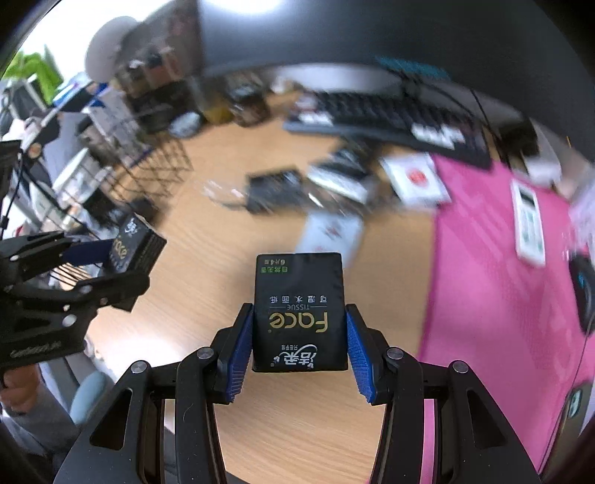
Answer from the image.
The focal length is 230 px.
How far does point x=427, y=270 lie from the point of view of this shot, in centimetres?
I'd say 19.1 cm.
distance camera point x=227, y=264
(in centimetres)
23.4 cm or so.
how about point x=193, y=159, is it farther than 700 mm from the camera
No.
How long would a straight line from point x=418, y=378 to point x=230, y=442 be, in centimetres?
approx 18.5 cm
